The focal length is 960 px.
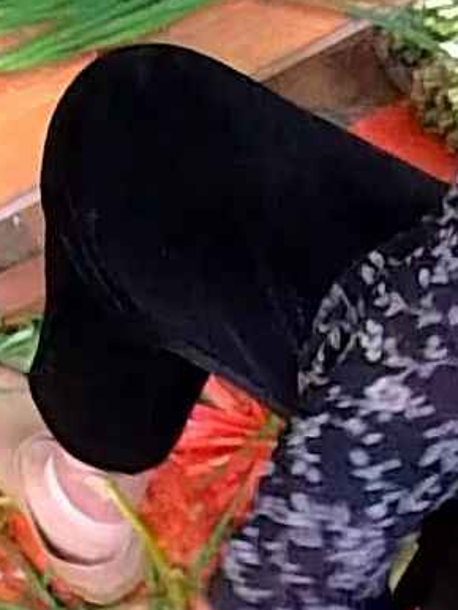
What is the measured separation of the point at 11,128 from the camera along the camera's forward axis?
611mm

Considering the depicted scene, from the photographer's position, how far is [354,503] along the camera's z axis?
14.66 inches

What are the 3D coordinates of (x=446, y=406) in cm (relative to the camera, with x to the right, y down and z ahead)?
(7.9, 3.6, 36.4)

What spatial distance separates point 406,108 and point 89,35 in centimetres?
42.5

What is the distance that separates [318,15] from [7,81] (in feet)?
0.74

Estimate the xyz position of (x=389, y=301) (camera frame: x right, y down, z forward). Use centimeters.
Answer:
(6.1, -0.2, 37.7)

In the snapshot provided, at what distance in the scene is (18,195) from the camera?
0.59 meters

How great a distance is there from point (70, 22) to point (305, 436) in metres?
0.37

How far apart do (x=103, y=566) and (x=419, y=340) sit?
1.359ft

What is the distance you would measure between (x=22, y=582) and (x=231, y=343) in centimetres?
36.9

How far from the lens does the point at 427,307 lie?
1.195ft

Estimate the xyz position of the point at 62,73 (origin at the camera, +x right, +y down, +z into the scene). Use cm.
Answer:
(-11.1, -15.4, 62.4)

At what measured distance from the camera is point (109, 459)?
24.18 inches

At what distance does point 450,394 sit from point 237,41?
36.8cm

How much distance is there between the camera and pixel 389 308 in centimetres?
37.5

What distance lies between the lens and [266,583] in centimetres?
37.4

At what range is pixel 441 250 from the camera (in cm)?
36.1

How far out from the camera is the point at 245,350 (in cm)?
47.1
